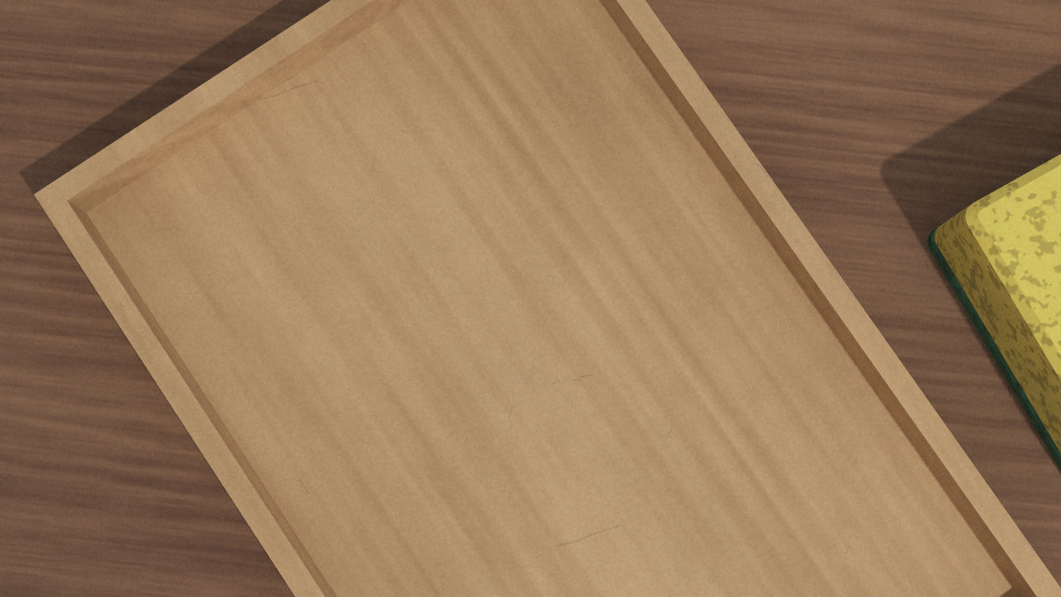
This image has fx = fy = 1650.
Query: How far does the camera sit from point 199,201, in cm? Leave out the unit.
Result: 36.9
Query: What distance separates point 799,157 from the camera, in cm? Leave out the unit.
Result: 37.2
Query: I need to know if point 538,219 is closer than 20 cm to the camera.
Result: No.
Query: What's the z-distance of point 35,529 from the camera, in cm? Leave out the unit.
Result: 36.4
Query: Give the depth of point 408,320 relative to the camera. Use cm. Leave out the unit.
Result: 36.6
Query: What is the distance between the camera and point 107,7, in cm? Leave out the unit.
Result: 37.8
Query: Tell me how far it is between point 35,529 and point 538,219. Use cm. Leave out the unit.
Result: 13.0
